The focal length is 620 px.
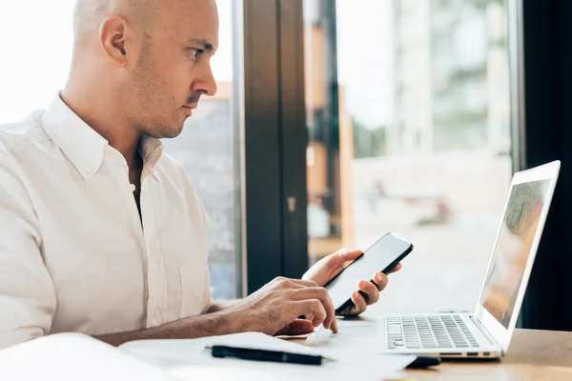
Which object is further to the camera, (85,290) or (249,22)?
(249,22)

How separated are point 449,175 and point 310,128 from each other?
22.3 inches

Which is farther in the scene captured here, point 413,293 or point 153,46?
point 413,293

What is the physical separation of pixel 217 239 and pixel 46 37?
76cm

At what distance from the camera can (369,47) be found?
206 cm

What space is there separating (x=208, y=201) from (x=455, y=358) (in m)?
1.16

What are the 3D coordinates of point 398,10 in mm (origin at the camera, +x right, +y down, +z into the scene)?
(388, -622, 2129)

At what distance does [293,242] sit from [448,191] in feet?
2.10

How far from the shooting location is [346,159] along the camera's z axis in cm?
203

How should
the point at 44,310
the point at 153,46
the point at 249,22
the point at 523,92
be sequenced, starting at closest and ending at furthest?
1. the point at 44,310
2. the point at 153,46
3. the point at 249,22
4. the point at 523,92

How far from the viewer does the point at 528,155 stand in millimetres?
2236

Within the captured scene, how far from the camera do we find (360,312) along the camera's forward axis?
123 centimetres

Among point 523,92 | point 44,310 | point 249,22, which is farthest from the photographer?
point 523,92

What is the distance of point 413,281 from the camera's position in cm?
217

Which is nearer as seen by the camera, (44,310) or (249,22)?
(44,310)

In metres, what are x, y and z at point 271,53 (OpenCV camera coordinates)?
(-0.05, -0.42, 1.89)

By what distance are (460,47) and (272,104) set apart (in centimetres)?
79

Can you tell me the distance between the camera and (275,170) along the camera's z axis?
6.22 ft

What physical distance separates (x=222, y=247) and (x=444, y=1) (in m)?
1.19

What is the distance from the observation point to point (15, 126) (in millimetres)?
1201

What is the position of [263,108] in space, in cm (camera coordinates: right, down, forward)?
(-7, -25, 188)

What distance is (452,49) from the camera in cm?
221

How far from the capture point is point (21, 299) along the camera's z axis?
3.16 ft
